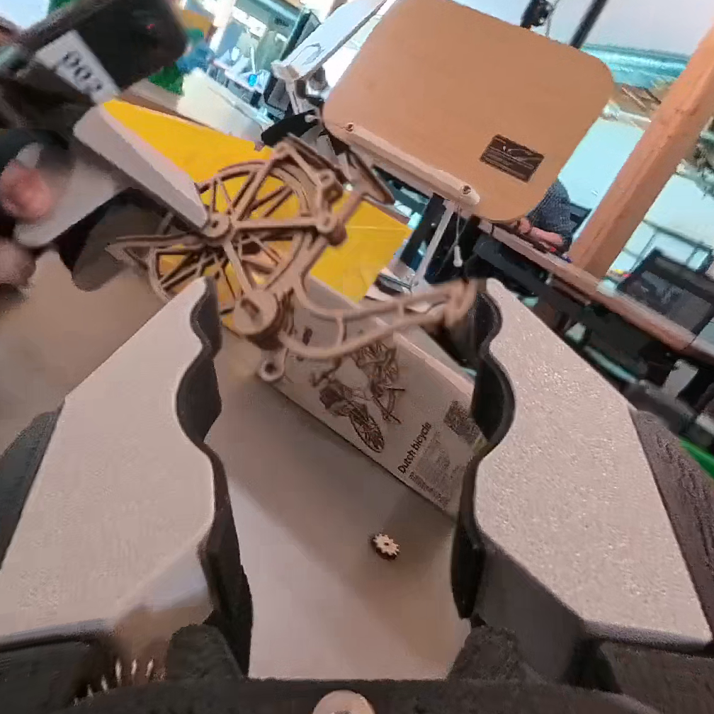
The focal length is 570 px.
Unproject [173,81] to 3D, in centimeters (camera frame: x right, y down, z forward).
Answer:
(-33.7, -50.7, 101.3)

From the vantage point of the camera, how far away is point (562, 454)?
0.277 feet

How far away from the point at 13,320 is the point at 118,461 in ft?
0.898

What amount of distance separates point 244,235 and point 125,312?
208 mm

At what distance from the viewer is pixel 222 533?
73 millimetres

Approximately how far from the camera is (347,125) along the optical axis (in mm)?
754

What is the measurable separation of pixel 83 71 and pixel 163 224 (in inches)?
4.81

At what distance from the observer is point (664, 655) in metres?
0.061

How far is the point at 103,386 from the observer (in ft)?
0.318

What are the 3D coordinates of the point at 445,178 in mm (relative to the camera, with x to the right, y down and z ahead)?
(108, -224, 703)

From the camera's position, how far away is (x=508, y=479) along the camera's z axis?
3.17 inches

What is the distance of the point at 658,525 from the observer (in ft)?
0.244

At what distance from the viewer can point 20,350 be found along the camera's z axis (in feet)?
0.947

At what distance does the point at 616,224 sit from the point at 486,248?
976 mm

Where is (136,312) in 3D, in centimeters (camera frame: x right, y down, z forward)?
(-15.1, -3.1, 38.4)

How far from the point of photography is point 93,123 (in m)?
0.207
